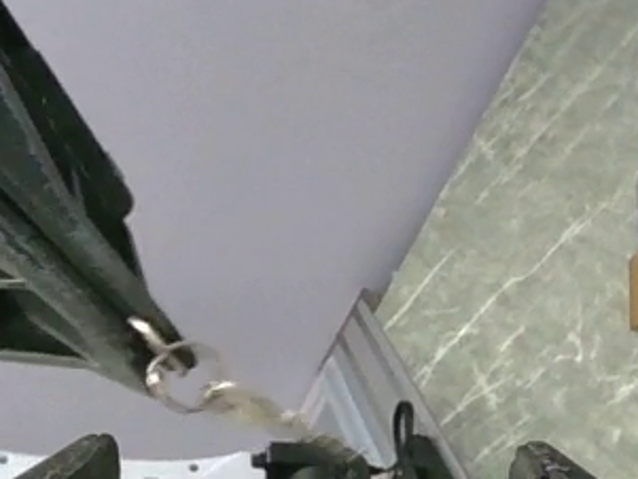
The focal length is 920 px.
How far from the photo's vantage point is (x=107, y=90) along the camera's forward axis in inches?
28.50

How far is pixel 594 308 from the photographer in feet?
1.858

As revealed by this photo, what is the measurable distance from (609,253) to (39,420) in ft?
1.731

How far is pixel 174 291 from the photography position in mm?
807

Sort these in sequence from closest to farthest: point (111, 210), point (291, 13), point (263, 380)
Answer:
point (111, 210), point (291, 13), point (263, 380)

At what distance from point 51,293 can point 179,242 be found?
60.5 centimetres

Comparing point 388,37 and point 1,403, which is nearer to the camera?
point 388,37

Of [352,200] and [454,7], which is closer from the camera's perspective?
[454,7]

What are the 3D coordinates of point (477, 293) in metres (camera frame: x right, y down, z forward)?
(0.119, 0.041, 0.688)

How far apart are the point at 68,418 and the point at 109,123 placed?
0.908 feet

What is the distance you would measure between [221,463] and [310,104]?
33.1cm

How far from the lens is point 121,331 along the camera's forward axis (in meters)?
0.185

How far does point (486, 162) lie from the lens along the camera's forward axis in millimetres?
744

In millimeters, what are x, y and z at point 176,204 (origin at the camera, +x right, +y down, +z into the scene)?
(-117, -27, 773)

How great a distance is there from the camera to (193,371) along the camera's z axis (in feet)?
0.597

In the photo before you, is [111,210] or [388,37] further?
[388,37]

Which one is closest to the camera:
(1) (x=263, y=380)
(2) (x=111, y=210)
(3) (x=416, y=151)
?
(2) (x=111, y=210)

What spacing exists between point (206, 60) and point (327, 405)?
323 millimetres

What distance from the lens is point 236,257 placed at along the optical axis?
0.804 m

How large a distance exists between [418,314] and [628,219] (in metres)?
0.230

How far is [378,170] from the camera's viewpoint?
0.800 meters

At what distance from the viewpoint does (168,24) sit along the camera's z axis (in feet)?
2.337

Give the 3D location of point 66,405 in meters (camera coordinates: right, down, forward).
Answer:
(-0.227, 0.151, 0.825)
